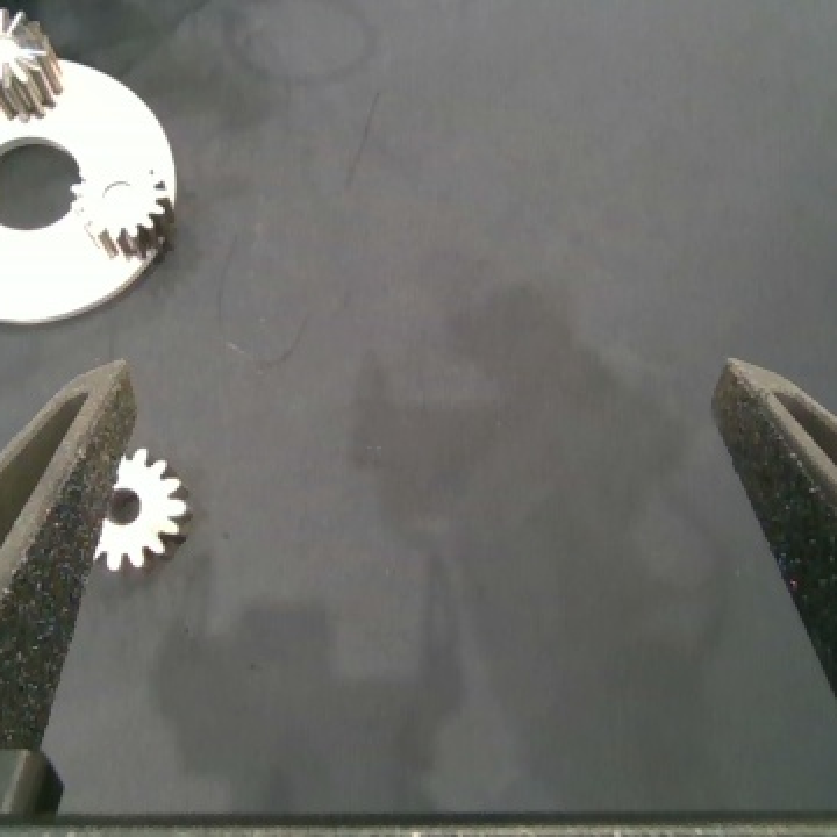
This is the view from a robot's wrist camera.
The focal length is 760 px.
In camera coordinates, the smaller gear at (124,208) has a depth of three hundred thirty-eight millimetres.
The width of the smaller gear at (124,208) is thirty-nine millimetres.
